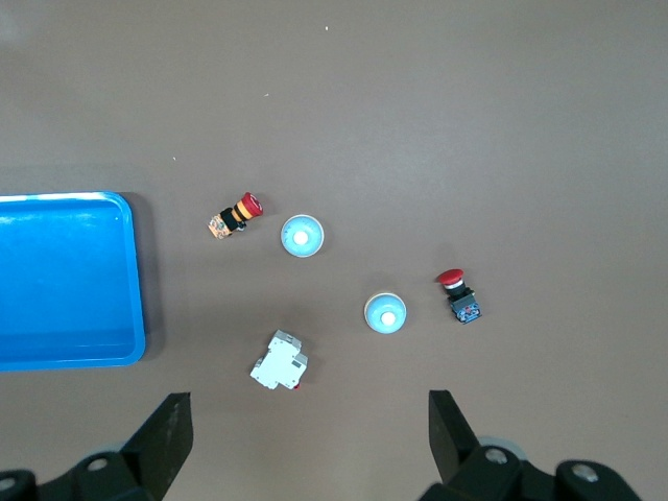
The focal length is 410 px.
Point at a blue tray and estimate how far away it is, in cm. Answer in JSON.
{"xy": [70, 300], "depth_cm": 62.5}
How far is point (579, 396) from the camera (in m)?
0.645
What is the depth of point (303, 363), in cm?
60.5
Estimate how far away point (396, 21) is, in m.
0.574
